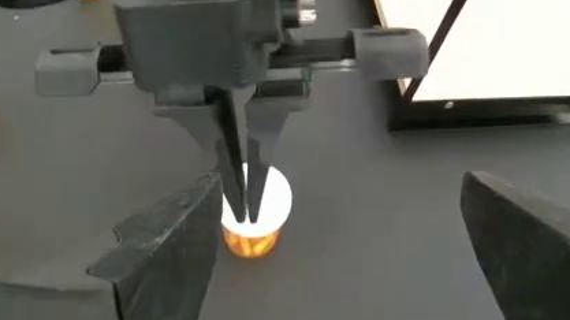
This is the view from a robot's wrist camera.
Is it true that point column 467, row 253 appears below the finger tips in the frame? Yes.
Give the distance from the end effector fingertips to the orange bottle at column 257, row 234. It measures 0.167 metres.
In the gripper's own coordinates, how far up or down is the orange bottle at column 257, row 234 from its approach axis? Shift 0.105 metres down.
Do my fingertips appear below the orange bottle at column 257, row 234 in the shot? No.
